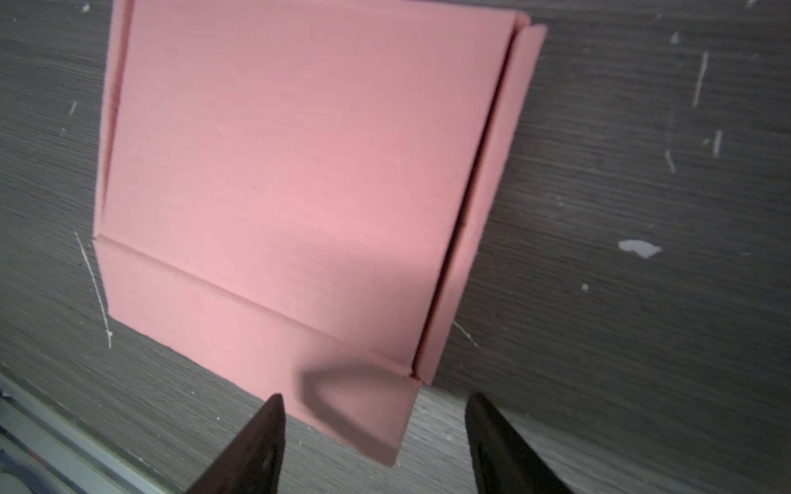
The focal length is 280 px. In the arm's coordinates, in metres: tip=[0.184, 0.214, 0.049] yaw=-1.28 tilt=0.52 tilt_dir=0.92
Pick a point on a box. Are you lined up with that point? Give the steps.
Box: pixel (300, 171)
Where the gripper would land: (374, 407)
Error right in the picture: about -0.023 m
Error up in the picture: about 0.075 m
Picture right, in the arm's axes = (cos(yaw), sin(yaw)) = (cos(-1.28), sin(-1.28)) = (0.287, -0.958)
Picture up, in the arm's axes = (-sin(yaw), cos(yaw)) = (0.958, 0.287)
Move = error right * picture right + error up * picture up = -0.023 * (0.287, -0.958) + 0.075 * (0.958, 0.287) = (0.065, 0.044) m
Goal = tip + move = (0.184, 0.214) + (0.065, 0.044) = (0.249, 0.258) m
Length of the move = sqrt(0.065^2 + 0.044^2) = 0.078 m
Lined up (within 0.02 m)? 0.078 >= 0.02, so no
